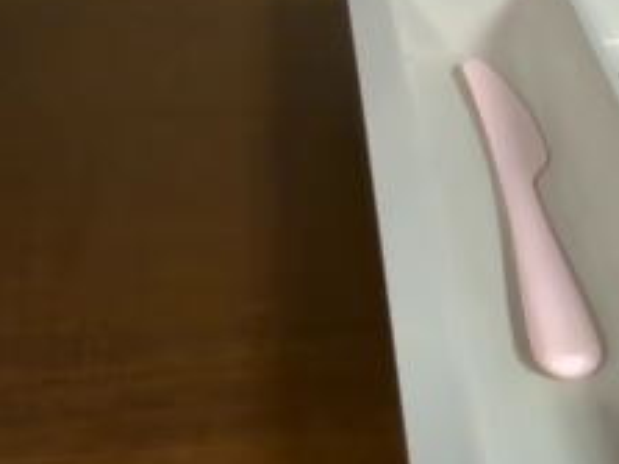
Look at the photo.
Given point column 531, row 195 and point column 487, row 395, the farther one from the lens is point column 531, row 195.
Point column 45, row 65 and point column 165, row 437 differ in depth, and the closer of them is point column 165, row 437.
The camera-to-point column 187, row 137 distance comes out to 38.4 cm.
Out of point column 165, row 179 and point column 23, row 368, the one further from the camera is point column 165, row 179.
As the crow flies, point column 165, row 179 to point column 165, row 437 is 12.0 cm.
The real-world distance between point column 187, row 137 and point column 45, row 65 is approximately 9.2 cm.
